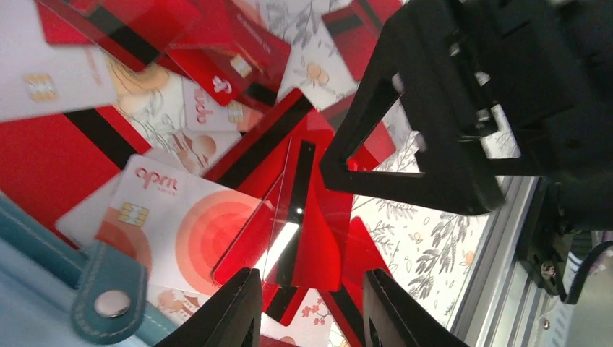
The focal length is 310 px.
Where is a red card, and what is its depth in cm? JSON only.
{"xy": [66, 151], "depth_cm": 13.5}
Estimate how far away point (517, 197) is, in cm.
31.6
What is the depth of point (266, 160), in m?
0.181
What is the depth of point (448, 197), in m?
0.090
